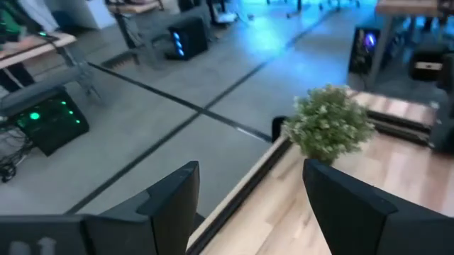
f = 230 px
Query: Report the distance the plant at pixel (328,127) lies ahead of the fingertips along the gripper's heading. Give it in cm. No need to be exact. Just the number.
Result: 36
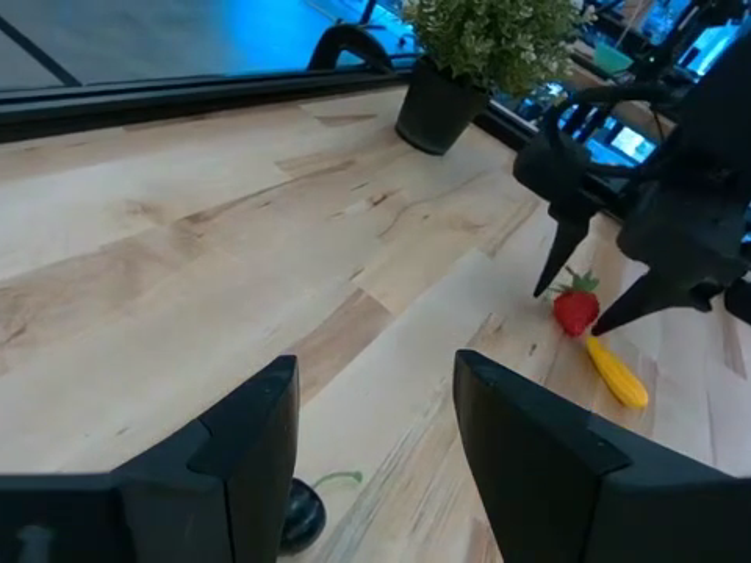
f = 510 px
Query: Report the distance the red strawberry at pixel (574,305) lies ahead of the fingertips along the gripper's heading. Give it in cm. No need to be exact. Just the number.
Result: 26
